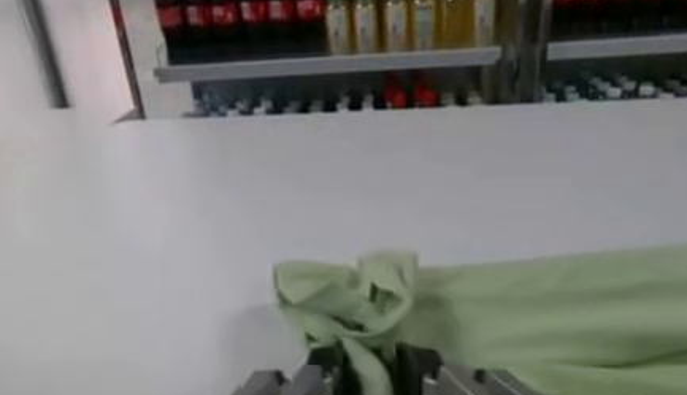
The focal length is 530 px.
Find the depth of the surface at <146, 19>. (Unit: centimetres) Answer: 140.2
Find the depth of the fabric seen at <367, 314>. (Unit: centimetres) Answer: 26.0
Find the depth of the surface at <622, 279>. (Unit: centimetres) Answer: 27.6
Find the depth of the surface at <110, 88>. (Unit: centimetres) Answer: 216.2
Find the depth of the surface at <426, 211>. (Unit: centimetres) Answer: 37.0
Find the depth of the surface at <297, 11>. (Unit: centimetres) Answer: 134.5
